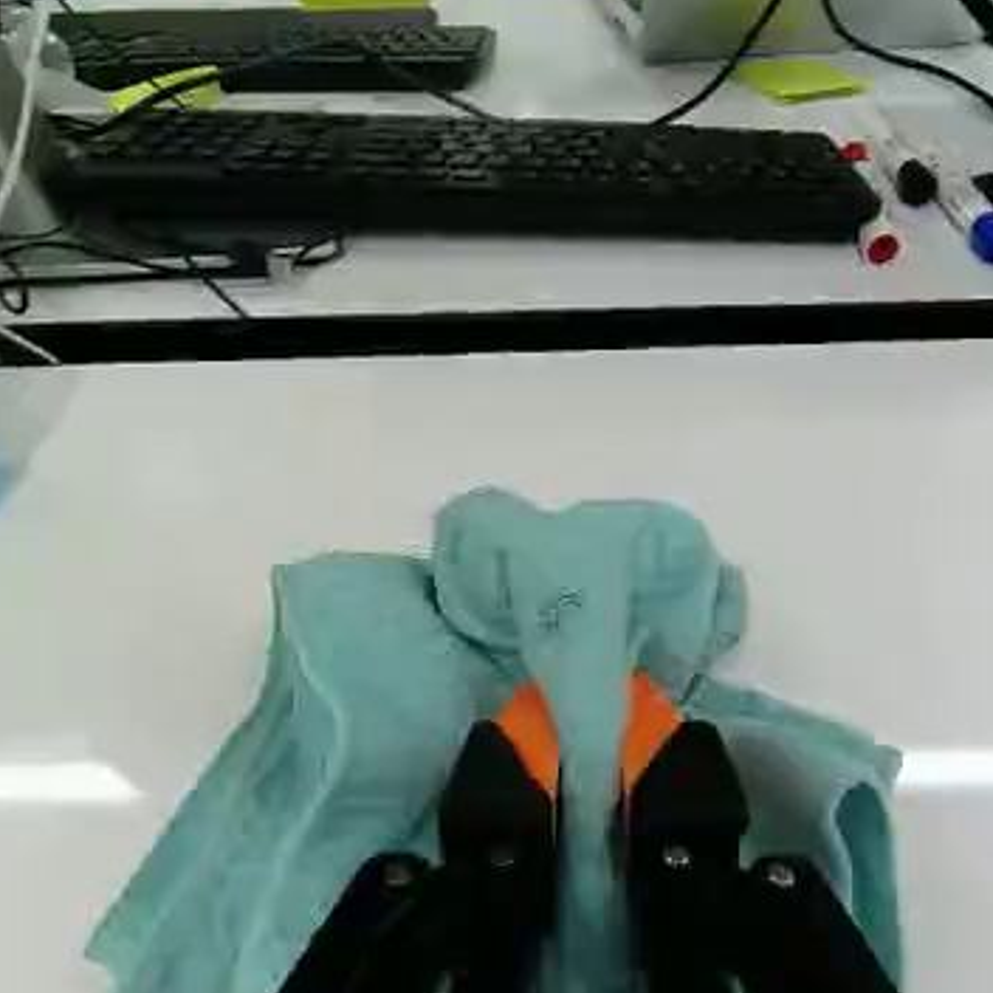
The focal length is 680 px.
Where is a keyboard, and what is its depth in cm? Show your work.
Position in the image: (328, 170)
Opposite edges: (60, 165), (864, 185)
Apparent size = √((864 - 60)² + (185 - 165)²) = 804 px
Actual size ≈ 42.8 cm
Distance from the camera = focal length × actual size / apparent size = 680 × 42.8 / 804 = 36.2 cm
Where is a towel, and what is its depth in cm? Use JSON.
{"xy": [399, 650], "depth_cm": 17.2}
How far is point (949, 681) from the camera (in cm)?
22.0
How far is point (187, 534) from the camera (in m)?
0.25
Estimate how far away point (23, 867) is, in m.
0.18
